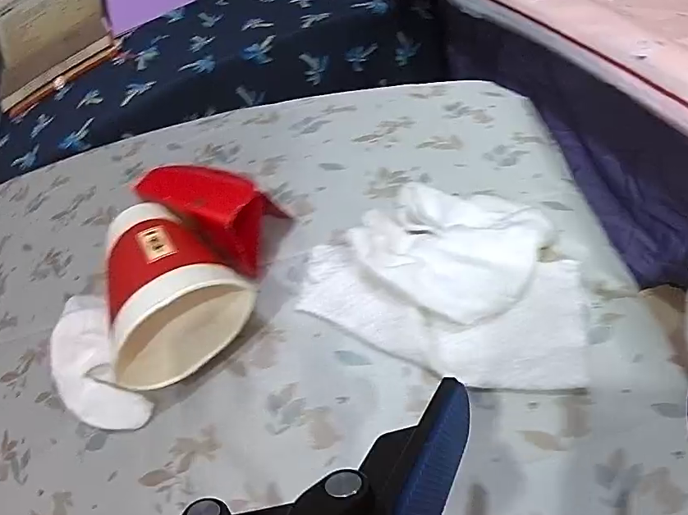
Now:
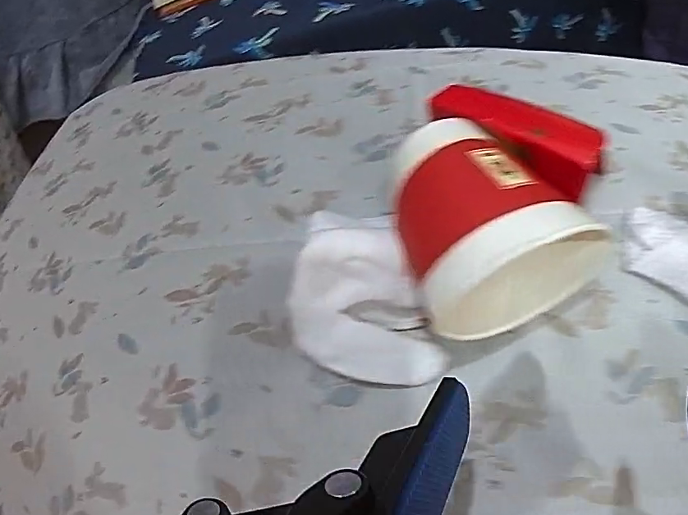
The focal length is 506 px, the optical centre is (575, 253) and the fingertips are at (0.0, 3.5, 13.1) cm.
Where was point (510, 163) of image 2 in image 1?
[163, 237]
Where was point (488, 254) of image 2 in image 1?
[129, 320]
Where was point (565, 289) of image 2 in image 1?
[226, 337]
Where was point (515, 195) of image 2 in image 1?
[157, 266]
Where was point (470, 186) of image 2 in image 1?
[131, 264]
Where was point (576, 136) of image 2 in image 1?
[232, 195]
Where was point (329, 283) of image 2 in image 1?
[73, 354]
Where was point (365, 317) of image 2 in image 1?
[100, 378]
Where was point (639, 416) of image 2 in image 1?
[290, 444]
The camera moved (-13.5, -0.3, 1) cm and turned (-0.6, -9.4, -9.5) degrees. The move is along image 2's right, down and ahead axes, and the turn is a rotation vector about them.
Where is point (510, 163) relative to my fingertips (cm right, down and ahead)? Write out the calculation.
Same point in image 1: (163, 237)
Lens distortion: too large to triangulate
Depth by eye ≈ 20.5 cm
Right of the camera = (x − centre x) × depth ÷ focal length = (510 − 575) × 20.5 ÷ 506 = -2.6 cm
Down from the camera = (y − centre y) × depth ÷ focal length = (163 − 253) × 20.5 ÷ 506 = -3.6 cm
From the fingertips = (right, down, depth) − fingertips = (-2.6, -3.6, 20.5) − (0.0, 3.5, 13.1) = (-2.6, -7.1, 7.4) cm
Between the fingers? no
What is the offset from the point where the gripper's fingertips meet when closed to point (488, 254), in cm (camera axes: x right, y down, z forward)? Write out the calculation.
Same point in image 1: (129, 320)
Lens distortion: too large to triangulate
Depth by eye ≈ 17.2 cm
Right of the camera = (x − centre x) × depth ÷ focal length = (488 − 575) × 17.2 ÷ 506 = -3.0 cm
Down from the camera = (y − centre y) × depth ÷ focal length = (254 − 253) × 17.2 ÷ 506 = 0.0 cm
From the fingertips = (right, down, depth) − fingertips = (-3.0, 0.0, 17.2) − (0.0, 3.5, 13.1) = (-3.0, -3.5, 4.1) cm
Between the fingers? no
